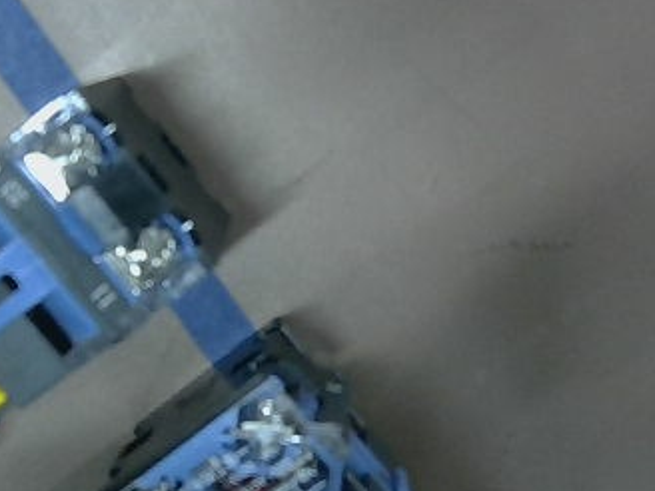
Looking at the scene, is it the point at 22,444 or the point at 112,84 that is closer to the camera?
the point at 112,84

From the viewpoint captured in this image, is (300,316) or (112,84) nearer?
(112,84)

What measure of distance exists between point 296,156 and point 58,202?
0.153ft

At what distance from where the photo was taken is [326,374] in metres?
0.155

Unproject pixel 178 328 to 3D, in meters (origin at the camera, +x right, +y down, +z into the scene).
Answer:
(-0.026, 0.014, 0.158)

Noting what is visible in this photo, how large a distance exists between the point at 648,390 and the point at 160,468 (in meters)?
0.086

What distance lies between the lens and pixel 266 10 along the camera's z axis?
14.7 cm

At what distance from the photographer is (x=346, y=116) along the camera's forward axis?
151 millimetres

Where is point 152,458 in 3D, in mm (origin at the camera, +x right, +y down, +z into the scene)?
(-26, 32, 137)

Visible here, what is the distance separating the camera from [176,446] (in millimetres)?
133

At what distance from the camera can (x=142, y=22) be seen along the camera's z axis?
0.480 feet

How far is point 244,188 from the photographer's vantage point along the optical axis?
153 millimetres

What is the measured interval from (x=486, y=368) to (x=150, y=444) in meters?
0.059

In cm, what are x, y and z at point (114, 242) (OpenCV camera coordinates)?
(-2.8, 0.0, 11.9)

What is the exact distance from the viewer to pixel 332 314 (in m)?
0.158

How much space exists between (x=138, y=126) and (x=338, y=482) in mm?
58

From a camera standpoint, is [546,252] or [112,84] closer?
[112,84]

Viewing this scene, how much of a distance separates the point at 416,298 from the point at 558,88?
0.041 meters

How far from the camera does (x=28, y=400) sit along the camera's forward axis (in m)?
0.123

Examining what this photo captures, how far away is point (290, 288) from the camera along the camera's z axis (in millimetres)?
157

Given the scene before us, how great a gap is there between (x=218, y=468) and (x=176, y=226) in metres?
0.036
